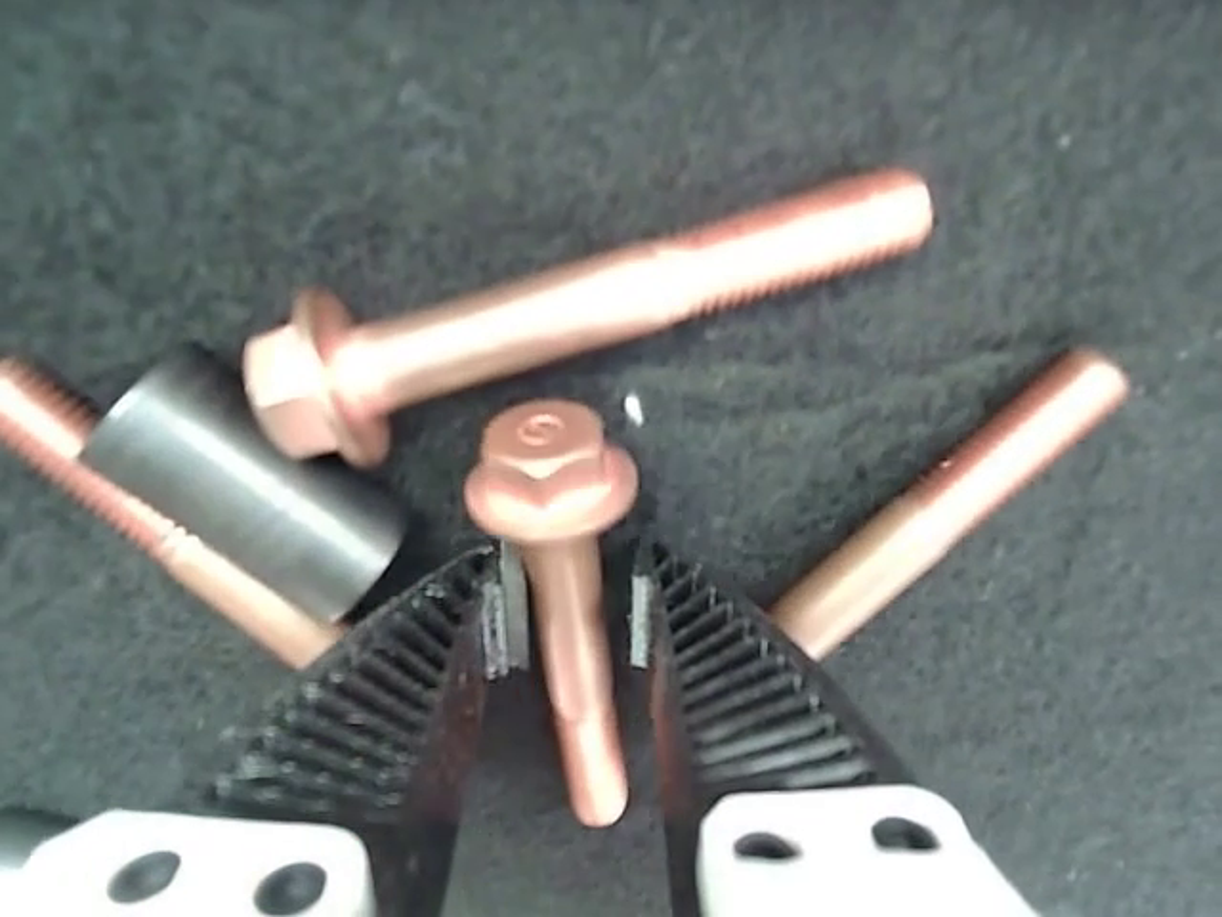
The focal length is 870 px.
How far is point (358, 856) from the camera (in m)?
0.07
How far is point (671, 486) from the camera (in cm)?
11.8
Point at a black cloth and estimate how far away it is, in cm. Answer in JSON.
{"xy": [210, 157], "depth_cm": 9.7}
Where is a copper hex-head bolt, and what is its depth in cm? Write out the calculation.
Location: (329, 377)
Edge pixels: (250, 396), (842, 272)
Span in the image = √((842 − 250)² + (396 − 272)²) = 605 px
Actual span ≈ 7.0 cm
Distance from the camera = focal length × actual span / span in the image = 870 × 7.0 / 605 = 10.1 cm
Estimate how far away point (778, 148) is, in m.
0.10
